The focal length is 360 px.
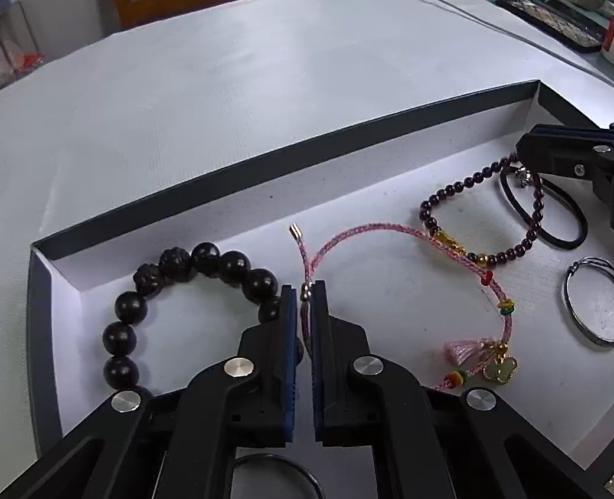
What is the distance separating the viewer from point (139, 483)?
0.185 ft

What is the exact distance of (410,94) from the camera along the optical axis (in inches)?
9.41

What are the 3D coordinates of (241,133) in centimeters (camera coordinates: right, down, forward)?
(-4.2, -7.3, 22.0)

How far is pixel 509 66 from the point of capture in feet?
0.88

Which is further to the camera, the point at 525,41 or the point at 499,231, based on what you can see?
the point at 525,41

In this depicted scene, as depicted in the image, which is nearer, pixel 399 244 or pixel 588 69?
pixel 399 244

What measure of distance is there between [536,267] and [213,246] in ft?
0.50

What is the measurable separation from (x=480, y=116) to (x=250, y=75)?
177mm

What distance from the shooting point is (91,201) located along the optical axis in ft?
0.63

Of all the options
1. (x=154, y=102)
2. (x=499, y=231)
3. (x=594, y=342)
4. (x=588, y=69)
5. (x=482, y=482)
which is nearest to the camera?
(x=482, y=482)

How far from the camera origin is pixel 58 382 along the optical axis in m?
0.11

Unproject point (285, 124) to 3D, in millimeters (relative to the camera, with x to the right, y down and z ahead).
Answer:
(-14, -79, 222)

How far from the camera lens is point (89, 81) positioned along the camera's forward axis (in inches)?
11.21

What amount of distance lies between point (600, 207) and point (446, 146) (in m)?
0.11

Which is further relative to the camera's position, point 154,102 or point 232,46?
point 232,46

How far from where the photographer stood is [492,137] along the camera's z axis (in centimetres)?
20.0

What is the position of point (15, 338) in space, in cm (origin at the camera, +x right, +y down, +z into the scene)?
(-15.1, 5.2, 14.1)

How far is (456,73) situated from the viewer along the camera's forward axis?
257mm

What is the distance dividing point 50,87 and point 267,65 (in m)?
0.25

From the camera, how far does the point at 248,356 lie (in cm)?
8.5

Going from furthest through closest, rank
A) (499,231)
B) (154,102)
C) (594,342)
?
(154,102) > (499,231) > (594,342)

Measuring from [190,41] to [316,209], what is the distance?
0.27 metres

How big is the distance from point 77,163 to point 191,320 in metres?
0.16
